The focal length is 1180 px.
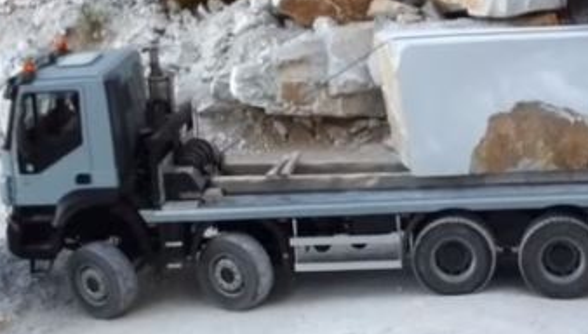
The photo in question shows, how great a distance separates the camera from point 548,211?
9484 mm

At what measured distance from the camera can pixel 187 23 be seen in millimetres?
14794

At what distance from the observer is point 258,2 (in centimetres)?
1449

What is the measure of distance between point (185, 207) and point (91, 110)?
110 cm

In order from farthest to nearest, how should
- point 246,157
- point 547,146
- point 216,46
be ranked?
point 216,46 > point 246,157 > point 547,146

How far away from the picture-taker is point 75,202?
31.8 ft

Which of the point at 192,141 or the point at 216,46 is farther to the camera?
the point at 216,46

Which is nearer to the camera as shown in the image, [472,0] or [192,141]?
[192,141]

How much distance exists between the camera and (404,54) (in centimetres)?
942

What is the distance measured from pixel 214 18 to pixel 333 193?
5.66 metres

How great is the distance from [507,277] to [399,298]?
39.2 inches

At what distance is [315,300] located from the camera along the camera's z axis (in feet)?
32.5

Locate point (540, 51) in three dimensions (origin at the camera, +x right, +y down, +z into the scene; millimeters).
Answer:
(1914, -898, 9325)

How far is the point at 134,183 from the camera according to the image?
9816mm

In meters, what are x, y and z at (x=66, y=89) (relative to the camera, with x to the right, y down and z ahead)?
(-1.83, -0.62, 9.52)

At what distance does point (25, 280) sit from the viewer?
10530mm

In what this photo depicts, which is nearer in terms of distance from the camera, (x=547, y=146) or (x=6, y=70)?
(x=547, y=146)

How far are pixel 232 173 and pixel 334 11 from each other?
12.5 feet

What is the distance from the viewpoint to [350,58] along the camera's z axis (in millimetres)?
13144

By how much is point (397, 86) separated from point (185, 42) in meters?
5.46

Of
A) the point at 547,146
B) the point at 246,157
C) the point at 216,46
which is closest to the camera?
the point at 547,146

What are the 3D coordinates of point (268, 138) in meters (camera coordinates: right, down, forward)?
(-0.29, -0.33, 13.64)

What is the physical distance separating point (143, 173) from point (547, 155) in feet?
10.8
